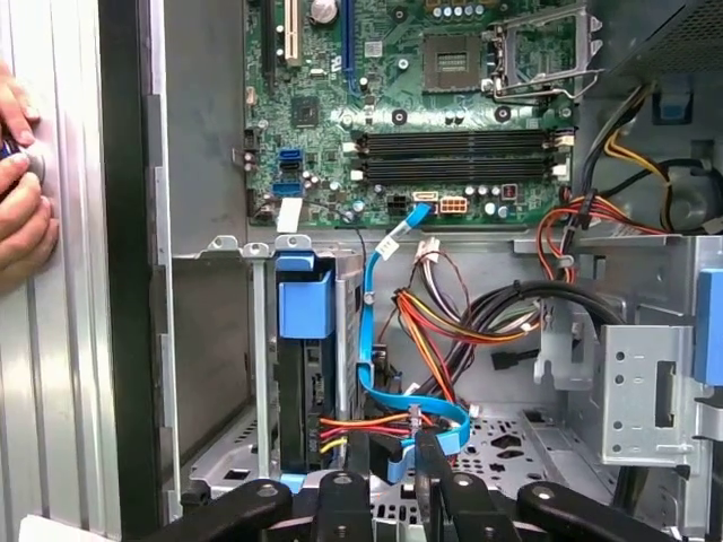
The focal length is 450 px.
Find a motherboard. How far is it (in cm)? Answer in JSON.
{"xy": [382, 112], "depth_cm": 33.0}
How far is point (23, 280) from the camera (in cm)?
39.4
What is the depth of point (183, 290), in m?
0.261
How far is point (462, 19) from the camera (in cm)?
31.8
